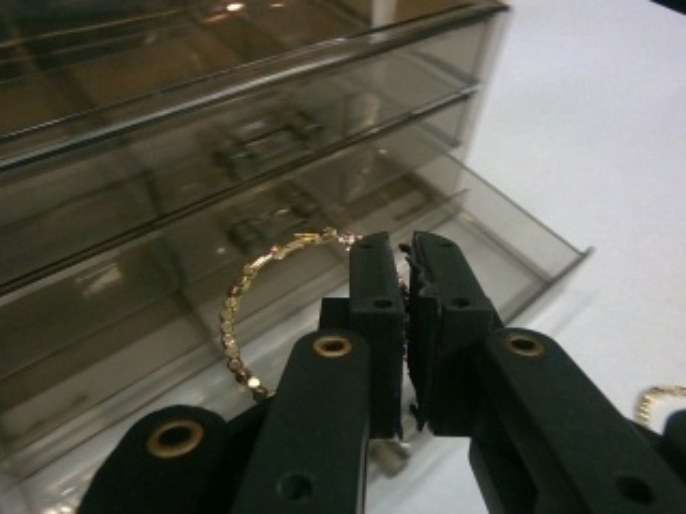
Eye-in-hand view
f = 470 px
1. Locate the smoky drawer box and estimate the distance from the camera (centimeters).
(168, 193), 13.7 cm
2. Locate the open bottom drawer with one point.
(500, 251)
